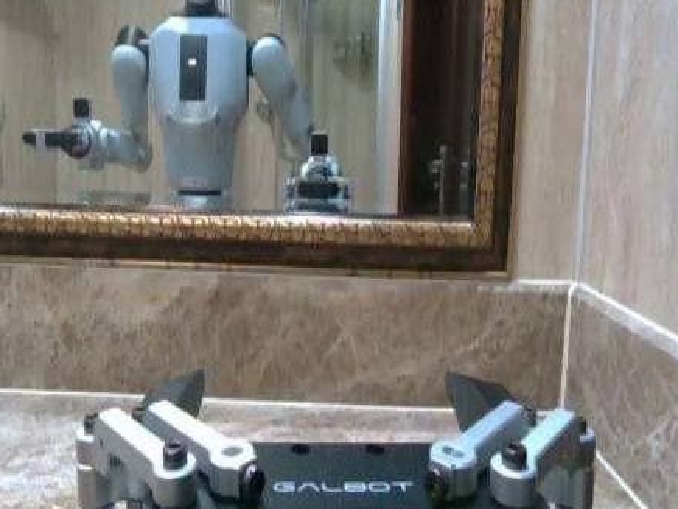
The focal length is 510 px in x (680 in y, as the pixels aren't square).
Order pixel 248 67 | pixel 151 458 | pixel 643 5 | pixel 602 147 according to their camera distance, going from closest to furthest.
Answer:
pixel 151 458
pixel 643 5
pixel 602 147
pixel 248 67

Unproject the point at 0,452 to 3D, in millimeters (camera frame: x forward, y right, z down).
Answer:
(505, -352, 155)

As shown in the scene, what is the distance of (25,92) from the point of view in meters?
2.668

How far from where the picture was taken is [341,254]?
62.3cm

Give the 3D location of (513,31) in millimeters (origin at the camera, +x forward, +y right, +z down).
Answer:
(600, 204, -196)

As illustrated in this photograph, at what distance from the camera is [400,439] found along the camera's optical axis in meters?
0.579

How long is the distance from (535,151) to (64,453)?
1.905 ft

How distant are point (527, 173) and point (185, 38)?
3.531ft

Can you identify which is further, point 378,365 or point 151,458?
point 378,365

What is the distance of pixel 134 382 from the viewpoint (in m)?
0.626

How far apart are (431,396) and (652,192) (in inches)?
11.47

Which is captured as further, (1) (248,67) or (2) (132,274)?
(1) (248,67)

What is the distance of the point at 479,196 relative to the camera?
2.007 ft

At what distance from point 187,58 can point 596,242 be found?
3.741ft

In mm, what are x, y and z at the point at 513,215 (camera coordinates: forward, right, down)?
(623, 208, -35)

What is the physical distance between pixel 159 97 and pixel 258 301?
96.0cm

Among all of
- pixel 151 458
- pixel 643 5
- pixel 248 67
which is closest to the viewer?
pixel 151 458

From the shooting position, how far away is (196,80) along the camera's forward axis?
1.383m

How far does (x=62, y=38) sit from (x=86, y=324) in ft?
9.450

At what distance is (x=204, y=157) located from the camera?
1.434m

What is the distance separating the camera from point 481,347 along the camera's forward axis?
635 mm

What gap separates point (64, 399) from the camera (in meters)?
0.610

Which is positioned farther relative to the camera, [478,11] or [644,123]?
[478,11]
